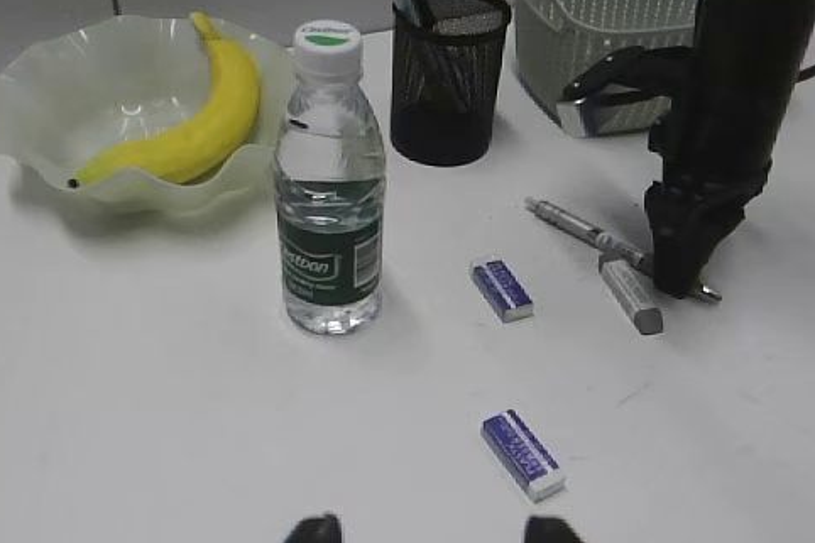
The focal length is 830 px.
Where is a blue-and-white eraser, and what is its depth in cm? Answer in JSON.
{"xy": [506, 433], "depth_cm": 43.2}
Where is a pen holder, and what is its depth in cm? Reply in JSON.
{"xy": [447, 63], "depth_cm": 55.5}
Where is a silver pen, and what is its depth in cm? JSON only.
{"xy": [543, 210], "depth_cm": 57.5}
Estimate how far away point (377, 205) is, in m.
0.438
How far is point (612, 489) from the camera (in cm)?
42.5
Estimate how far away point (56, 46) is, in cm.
59.2
